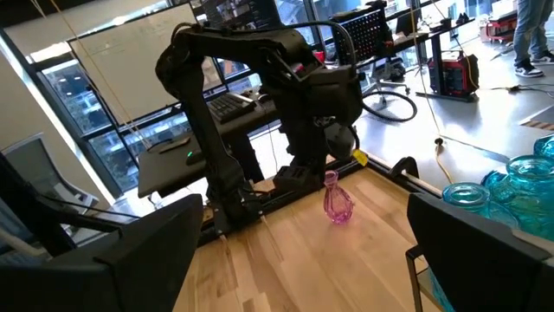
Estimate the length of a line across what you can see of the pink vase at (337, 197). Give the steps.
Actual size ≈ 5.3 cm
Opposite edges: (325, 197), (350, 197)
Apparent size = 350 - 325 = 25 px
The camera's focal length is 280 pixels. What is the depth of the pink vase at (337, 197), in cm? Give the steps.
Distance from the camera = focal length * actual size / apparent size = 280 * 5.3 / 25 = 59.4 cm
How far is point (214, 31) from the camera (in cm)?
45.8
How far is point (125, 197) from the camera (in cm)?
345.5
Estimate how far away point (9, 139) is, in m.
2.77
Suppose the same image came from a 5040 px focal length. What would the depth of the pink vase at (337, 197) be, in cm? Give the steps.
Distance from the camera = focal length * actual size / apparent size = 5040 * 5.3 / 25 = 1068.5 cm
